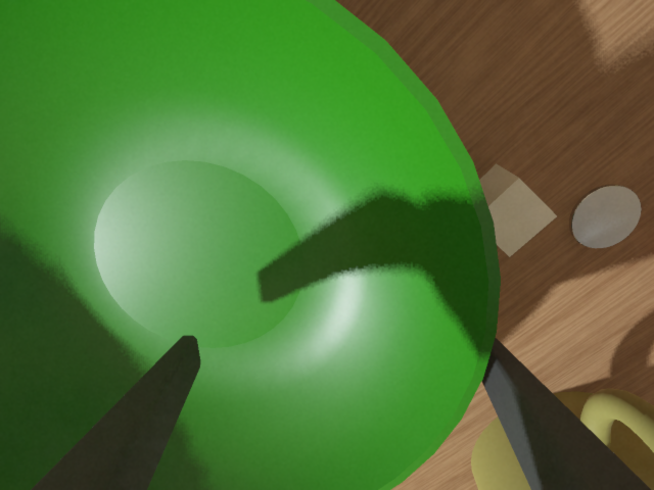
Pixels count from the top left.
the point at 113,257 depth (from camera) (millimetres) = 149
the block at pixel 513,209 depth estimate (millimetres) = 125
the bowl at pixel 235,241 depth value (millimetres) = 146
camera range to the point at 297,329 (millimetres) = 160
the coin at pixel 605,215 camera depth (millimetres) = 143
the point at 585,365 depth (from camera) (millimetres) = 172
line length the point at 94,114 to the bowl at pixel 235,241 (millimetres) = 58
